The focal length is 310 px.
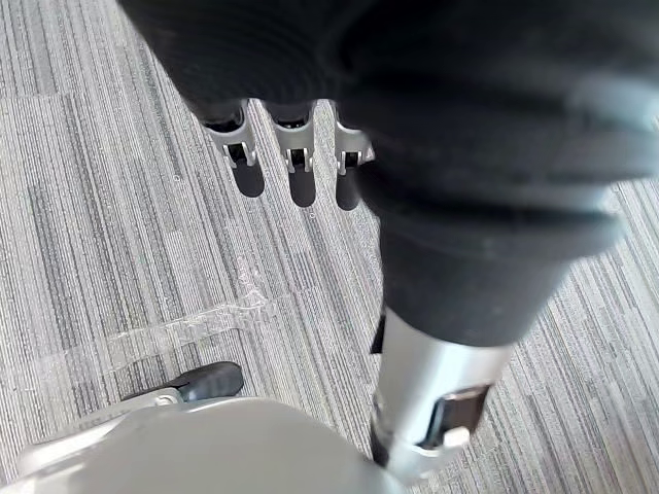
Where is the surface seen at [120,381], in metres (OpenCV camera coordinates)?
(-0.329, 0.191, 0.474)

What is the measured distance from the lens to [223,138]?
0.454ft

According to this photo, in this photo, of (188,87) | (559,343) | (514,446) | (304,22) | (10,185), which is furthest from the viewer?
(559,343)

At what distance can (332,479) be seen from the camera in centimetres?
11.2

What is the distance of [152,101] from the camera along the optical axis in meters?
0.58

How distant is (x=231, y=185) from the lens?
0.60 m

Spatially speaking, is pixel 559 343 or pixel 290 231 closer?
pixel 290 231

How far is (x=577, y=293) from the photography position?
96.4 centimetres

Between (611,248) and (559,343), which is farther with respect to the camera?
(611,248)

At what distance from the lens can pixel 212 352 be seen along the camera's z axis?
20.67 inches

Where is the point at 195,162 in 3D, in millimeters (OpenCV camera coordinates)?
(-267, -175, 584)

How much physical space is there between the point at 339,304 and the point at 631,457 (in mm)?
1004

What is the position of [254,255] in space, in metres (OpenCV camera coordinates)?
(-0.156, 0.000, 0.586)

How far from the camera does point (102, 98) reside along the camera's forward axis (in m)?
0.55

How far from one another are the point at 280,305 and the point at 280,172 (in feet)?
0.90

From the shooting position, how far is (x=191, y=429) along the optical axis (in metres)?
0.12

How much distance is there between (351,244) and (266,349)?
0.28 meters

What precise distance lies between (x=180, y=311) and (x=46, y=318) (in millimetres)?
179

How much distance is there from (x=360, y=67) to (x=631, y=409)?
1.35 metres

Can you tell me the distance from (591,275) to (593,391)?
372 mm

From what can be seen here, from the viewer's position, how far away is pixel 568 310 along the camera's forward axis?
0.93 metres

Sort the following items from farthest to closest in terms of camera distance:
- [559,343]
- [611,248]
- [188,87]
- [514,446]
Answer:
[611,248], [559,343], [514,446], [188,87]

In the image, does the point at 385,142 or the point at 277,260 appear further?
the point at 277,260
